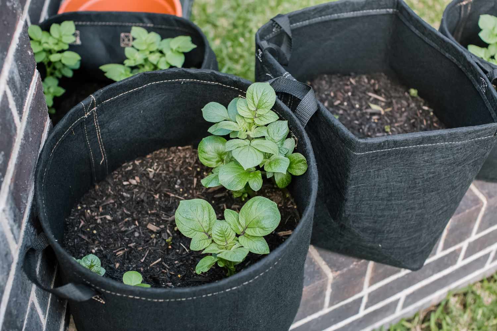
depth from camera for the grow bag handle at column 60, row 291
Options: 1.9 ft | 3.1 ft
3.1 ft

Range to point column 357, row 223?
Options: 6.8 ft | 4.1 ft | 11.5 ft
4.1 ft

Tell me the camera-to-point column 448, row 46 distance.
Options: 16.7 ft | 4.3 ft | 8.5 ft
4.3 ft

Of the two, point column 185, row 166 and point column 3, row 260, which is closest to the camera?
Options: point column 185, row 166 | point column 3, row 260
point column 3, row 260

